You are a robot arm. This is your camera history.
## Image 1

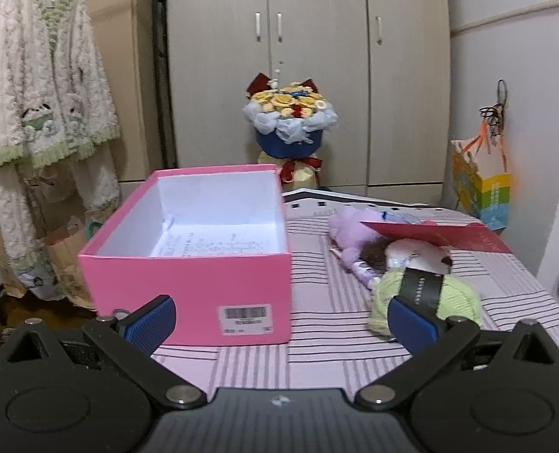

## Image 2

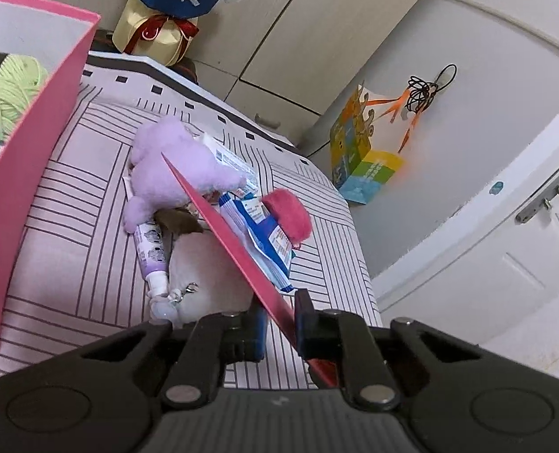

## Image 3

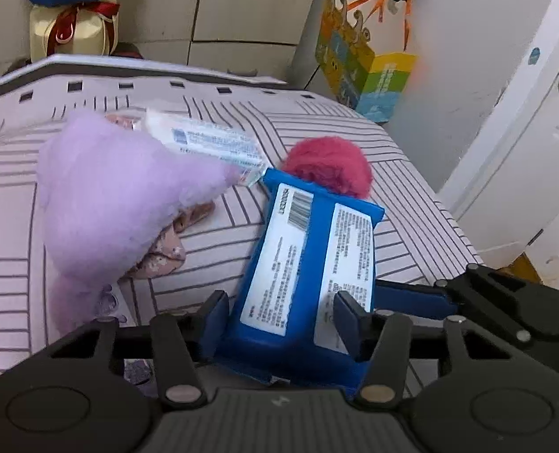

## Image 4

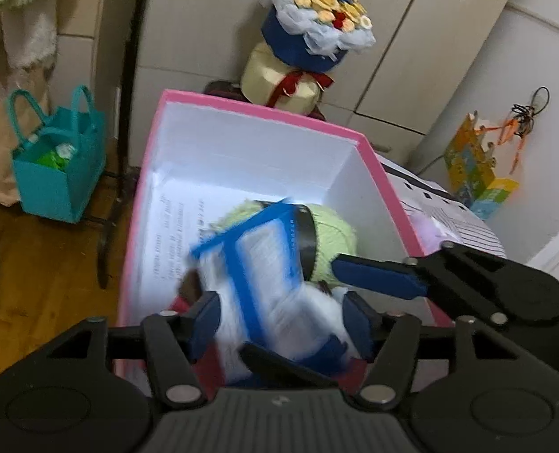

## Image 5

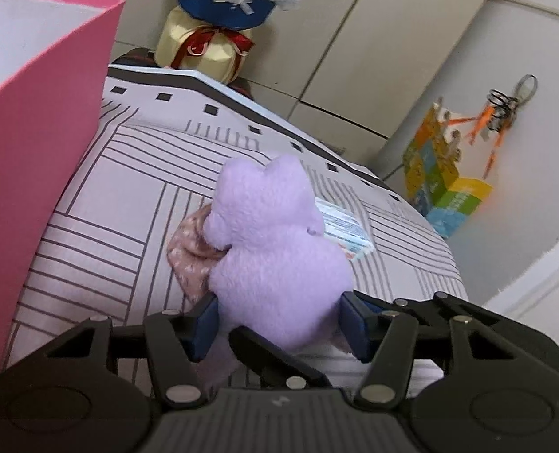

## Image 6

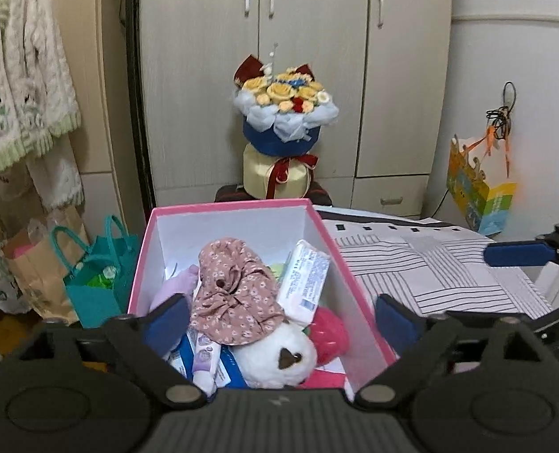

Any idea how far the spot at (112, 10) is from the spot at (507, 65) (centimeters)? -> Roughly 132 centimetres.
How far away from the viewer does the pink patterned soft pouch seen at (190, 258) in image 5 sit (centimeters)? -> Roughly 18 centimetres.
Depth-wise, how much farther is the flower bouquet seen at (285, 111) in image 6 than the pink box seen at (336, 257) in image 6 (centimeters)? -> Roughly 39 centimetres.
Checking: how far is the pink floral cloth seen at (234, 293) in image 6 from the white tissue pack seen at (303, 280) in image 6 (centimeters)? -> Roughly 8 centimetres.
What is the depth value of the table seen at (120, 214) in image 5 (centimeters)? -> Roughly 20 centimetres.
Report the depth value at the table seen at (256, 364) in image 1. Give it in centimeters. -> Roughly 30 centimetres.
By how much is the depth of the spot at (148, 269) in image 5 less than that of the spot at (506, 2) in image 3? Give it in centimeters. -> 18 centimetres.
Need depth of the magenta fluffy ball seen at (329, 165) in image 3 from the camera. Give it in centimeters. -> Roughly 21 centimetres.
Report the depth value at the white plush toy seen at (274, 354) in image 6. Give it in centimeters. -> Roughly 27 centimetres.
